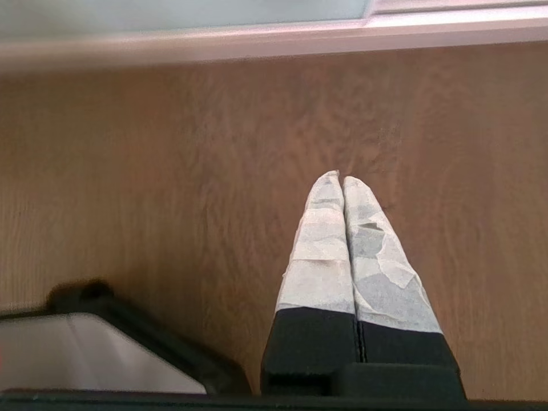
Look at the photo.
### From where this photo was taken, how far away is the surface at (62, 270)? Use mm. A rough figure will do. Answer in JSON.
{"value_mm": 665}

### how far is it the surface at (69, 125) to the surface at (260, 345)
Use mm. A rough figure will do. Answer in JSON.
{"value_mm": 509}

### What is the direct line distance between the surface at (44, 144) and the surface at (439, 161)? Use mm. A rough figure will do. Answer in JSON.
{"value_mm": 700}

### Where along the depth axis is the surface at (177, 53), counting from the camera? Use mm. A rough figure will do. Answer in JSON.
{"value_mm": 636}

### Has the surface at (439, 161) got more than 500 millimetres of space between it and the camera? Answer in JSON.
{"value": true}

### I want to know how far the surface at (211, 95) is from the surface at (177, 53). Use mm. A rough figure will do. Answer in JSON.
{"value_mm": 85}

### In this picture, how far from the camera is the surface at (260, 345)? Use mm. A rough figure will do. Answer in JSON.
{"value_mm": 653}

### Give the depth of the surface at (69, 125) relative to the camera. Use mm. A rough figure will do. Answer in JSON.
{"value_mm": 668}

